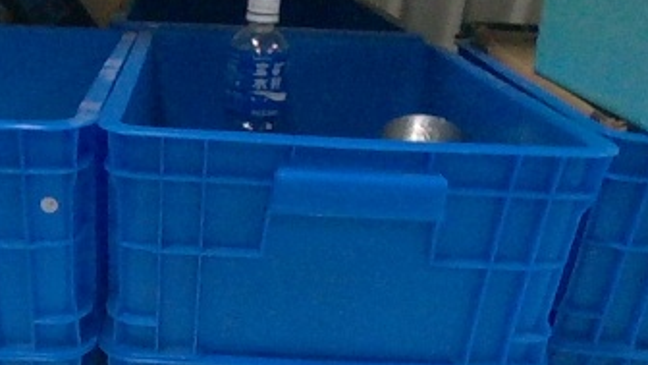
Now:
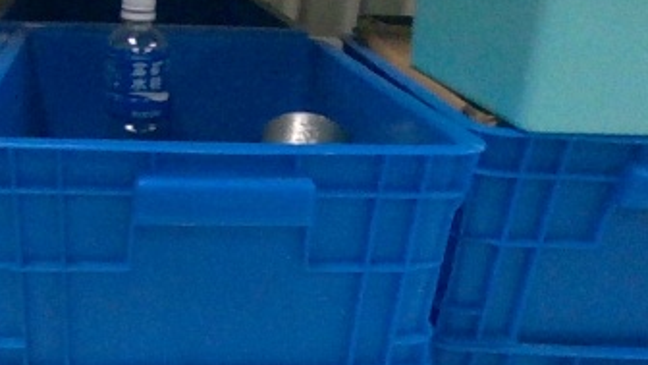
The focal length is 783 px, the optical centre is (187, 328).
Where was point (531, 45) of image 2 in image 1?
out of view
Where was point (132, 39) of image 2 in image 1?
[255, 40]
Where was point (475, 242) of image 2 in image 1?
[598, 245]
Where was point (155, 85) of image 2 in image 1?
[275, 85]
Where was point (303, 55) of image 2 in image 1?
[419, 59]
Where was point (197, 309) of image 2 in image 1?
[323, 298]
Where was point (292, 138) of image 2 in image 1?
[412, 138]
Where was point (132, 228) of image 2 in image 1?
[268, 217]
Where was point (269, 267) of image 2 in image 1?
[395, 260]
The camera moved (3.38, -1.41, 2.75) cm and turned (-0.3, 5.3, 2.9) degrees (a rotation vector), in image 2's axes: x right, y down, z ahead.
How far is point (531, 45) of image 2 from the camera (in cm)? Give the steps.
In image 1: out of view, so can't triangulate
Estimated depth ≈ 46.6 cm
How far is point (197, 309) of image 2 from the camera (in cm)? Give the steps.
In image 1: (323, 298)
Lens distortion: small
Without the rotation = (323, 298) rotated by (0.3, -5.3, -2.9) degrees = (248, 289)
Shift in x = 248 - 197 = 51 px
Pixels from centre = 248 - 187 = 61 px
Depth = (focal length × move right - pixels from centre × move ahead) / shift = (783 × 3.38 - 61 × 2.75) / 51 = (2646.54 - 167.75) / 51 = 2478.79 / 51 = 48.6 cm
